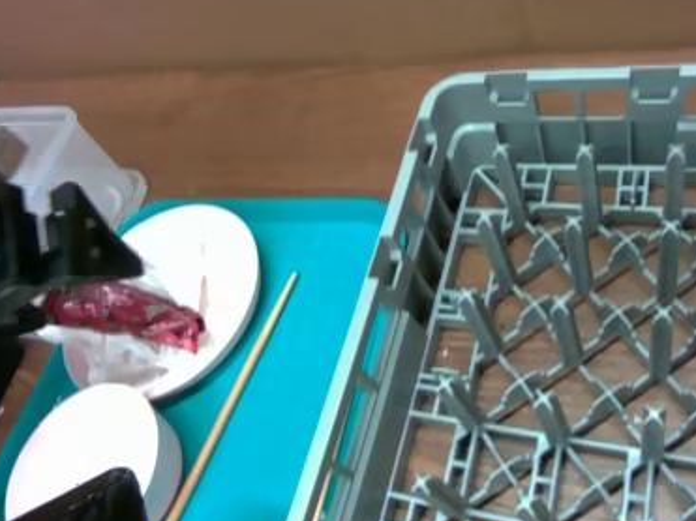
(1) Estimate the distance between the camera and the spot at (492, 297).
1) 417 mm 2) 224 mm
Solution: 1
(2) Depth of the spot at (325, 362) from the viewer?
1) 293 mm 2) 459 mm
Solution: 2
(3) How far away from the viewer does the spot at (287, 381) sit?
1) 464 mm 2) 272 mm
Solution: 1
